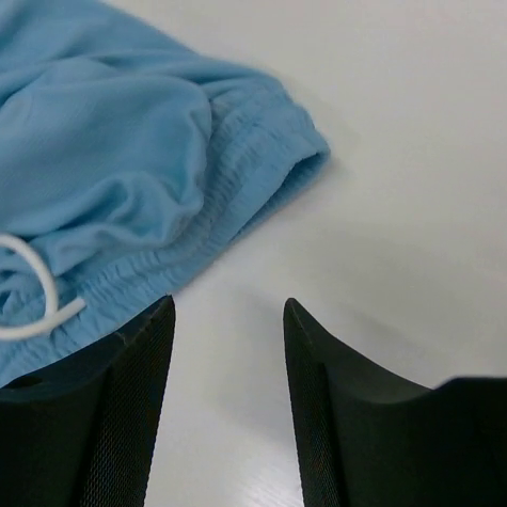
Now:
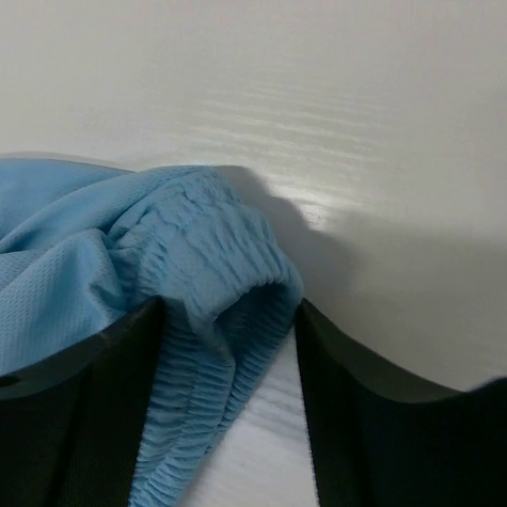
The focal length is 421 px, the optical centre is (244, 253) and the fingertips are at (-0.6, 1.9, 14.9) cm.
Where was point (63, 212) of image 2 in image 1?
[150, 58]
